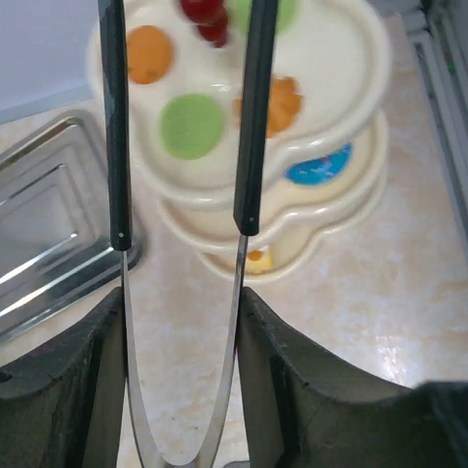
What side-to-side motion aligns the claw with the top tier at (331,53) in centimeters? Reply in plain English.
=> Close to 9.0 centimetres right.
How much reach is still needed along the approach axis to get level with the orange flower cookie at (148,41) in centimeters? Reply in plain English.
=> The orange flower cookie at (148,41): 22.1 centimetres.
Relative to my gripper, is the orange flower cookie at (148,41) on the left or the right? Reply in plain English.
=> I'm going with left.
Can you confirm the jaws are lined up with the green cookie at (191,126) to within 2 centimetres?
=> no
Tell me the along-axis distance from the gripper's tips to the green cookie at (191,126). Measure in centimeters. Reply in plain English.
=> Estimated 15.9 centimetres.
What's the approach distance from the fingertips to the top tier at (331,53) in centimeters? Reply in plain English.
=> About 17.9 centimetres along the axis.
